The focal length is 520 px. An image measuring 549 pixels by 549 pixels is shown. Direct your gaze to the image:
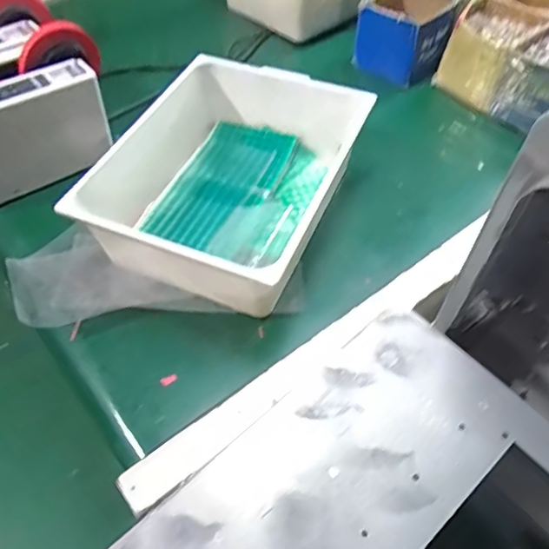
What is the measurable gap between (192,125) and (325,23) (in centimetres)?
46.2

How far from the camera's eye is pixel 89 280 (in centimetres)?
68.1

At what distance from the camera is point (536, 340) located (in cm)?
61.3

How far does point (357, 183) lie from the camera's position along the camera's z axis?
0.798 metres

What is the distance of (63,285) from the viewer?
26.19 inches

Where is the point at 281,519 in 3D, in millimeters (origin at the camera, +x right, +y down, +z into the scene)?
(6, 184, 395)

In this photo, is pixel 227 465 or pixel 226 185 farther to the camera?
pixel 226 185

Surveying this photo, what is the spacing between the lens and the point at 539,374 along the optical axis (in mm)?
606

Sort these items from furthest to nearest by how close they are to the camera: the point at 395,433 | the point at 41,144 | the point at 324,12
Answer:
the point at 324,12 > the point at 41,144 > the point at 395,433

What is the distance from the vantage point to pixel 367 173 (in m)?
0.805

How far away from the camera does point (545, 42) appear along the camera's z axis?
84.2cm

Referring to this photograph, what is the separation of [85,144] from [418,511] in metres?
0.769

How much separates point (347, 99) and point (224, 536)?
59.3 centimetres

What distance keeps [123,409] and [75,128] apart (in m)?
0.484

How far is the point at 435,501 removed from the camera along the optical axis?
1.315 feet

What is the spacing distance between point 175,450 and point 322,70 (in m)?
0.864

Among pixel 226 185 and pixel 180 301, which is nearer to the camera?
pixel 180 301

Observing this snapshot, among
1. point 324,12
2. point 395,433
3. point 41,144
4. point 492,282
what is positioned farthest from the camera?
point 324,12

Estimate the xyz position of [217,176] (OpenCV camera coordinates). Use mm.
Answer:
(-85, -146, 783)

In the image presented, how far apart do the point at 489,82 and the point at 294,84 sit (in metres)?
0.329

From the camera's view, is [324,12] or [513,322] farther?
[324,12]

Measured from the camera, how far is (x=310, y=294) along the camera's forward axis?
0.685m

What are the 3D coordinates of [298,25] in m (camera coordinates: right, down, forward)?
(0.047, -0.491, 1.034)
